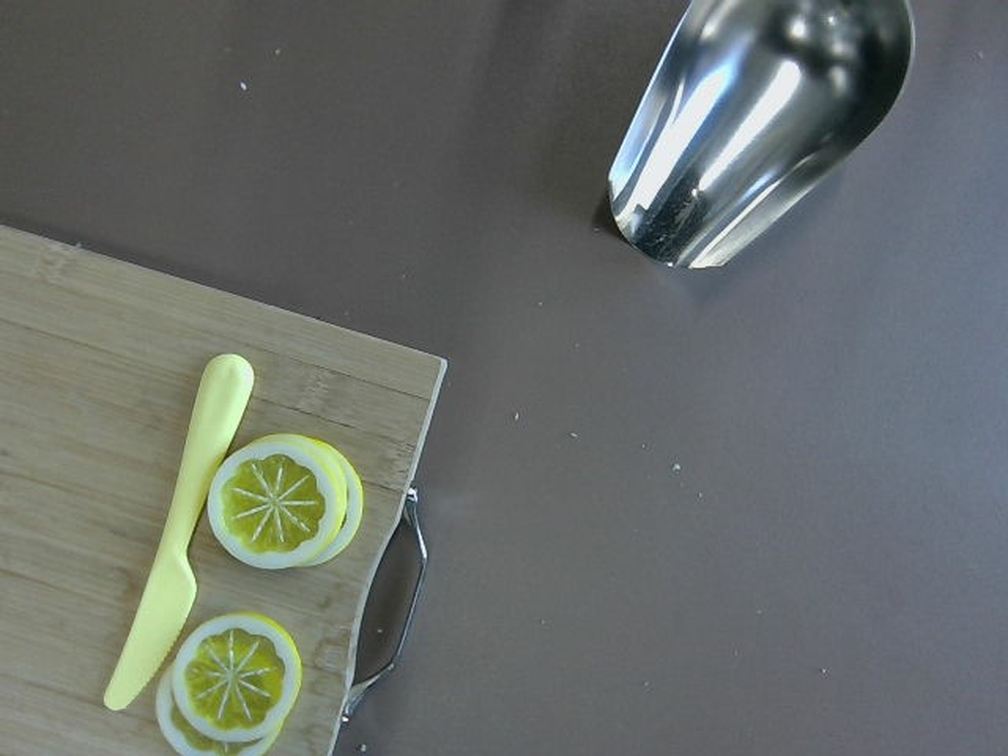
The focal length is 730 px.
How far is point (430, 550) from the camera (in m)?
0.351
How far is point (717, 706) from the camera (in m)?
0.351
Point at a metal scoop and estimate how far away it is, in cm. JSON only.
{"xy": [758, 126], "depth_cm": 32.5}
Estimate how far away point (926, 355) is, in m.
0.348
